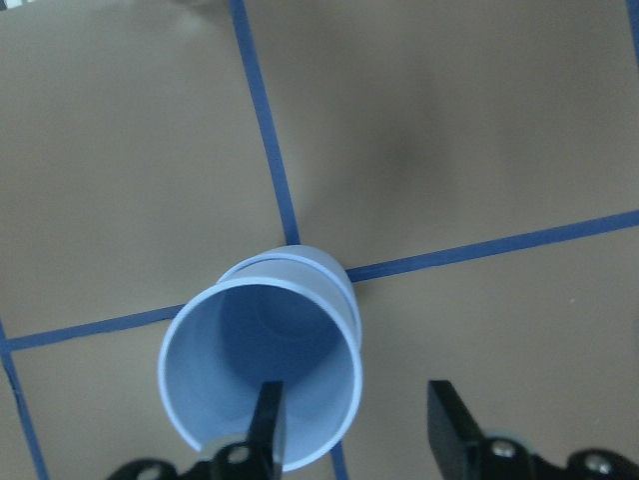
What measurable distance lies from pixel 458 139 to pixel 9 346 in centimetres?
37.2

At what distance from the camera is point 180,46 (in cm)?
31.7

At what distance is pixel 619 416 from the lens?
318mm

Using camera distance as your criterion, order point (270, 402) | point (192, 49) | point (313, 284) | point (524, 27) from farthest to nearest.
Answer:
1. point (192, 49)
2. point (524, 27)
3. point (313, 284)
4. point (270, 402)

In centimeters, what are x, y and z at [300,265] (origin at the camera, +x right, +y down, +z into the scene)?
(-1.1, 1.3, 23.1)

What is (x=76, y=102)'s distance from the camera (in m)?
0.330

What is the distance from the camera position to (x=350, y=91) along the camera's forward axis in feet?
1.013

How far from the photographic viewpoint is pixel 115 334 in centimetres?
35.1

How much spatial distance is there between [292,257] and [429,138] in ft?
0.434

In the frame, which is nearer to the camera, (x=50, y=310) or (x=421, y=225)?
(x=421, y=225)

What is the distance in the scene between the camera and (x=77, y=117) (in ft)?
1.087

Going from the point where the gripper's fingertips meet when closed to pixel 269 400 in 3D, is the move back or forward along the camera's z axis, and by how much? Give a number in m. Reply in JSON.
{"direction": "back", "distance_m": 0.018}

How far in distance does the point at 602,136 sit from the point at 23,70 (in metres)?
0.399

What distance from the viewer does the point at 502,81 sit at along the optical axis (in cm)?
29.8

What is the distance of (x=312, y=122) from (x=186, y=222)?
11.4 centimetres

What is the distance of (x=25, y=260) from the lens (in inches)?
13.81

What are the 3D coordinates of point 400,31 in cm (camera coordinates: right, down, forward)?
(5.1, -13.5, 30.0)

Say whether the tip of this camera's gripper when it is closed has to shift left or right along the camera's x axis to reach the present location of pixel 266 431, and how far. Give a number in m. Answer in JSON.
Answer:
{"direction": "left", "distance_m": 0.027}

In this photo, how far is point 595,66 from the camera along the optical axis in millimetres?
290

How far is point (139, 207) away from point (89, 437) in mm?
189

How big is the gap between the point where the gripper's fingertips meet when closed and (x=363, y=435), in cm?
20.0

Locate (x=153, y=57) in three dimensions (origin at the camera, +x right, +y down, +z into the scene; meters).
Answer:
(-0.116, -0.126, 0.320)

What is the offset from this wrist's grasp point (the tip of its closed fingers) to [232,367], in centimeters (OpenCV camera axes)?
(-6.0, 1.1, 9.2)

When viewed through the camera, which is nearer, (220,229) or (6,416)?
(220,229)

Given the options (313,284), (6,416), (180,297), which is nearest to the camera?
(313,284)

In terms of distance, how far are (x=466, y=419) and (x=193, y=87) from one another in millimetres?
277

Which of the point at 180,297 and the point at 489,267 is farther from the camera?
the point at 180,297
